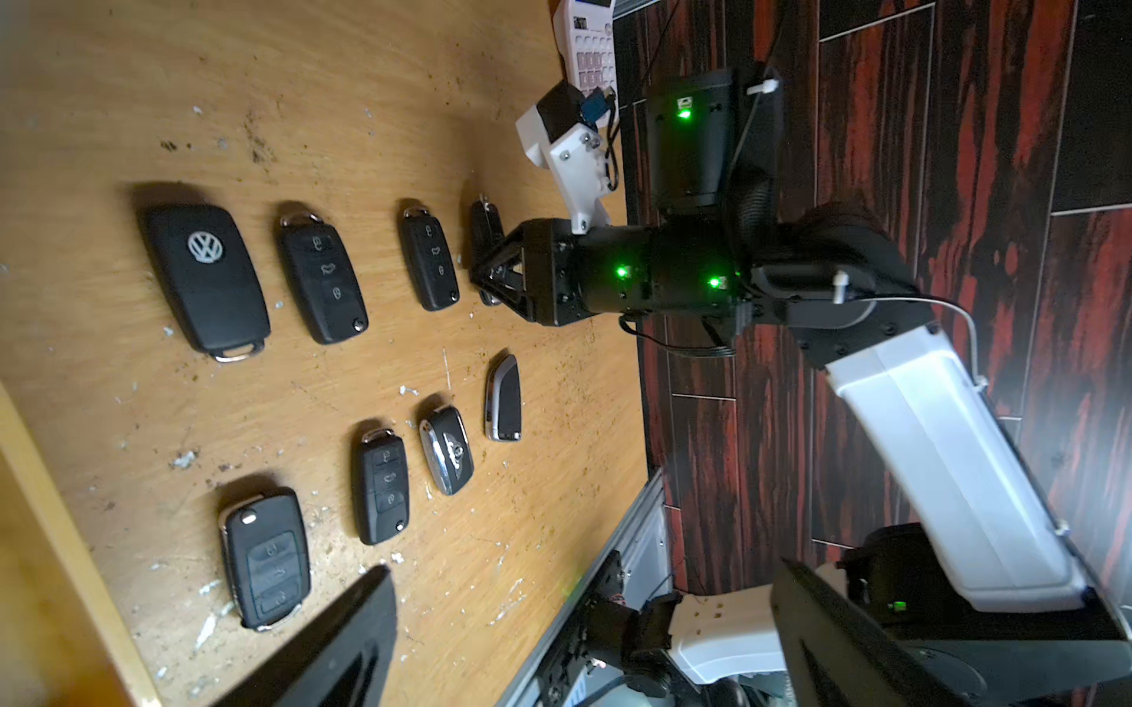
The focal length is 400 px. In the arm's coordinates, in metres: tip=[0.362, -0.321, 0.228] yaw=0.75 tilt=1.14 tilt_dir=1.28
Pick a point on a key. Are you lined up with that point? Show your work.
Key: pixel (485, 223)
Spot straight below the gripper: (198, 471)
Error right in the image ≈ 0.181 m
Error up in the image ≈ 0.165 m
Image right, in the arm's axes = (cos(yaw), sin(yaw)) = (cos(0.75), sin(0.75)) = (0.732, 0.682)
Image up, in the arm's axes = (-sin(yaw), cos(yaw)) = (-0.682, 0.732)
Move = error right * image right + error up * image up = 0.181 * (0.732, 0.682) + 0.165 * (-0.682, 0.732) = (0.020, 0.244) m
New position = tip + move = (0.362, -0.321) + (0.020, 0.244) = (0.382, -0.077) m
Length of the move = sqrt(0.020^2 + 0.244^2) = 0.245 m
Lined up (within 0.02 m)? 0.245 >= 0.02, so no
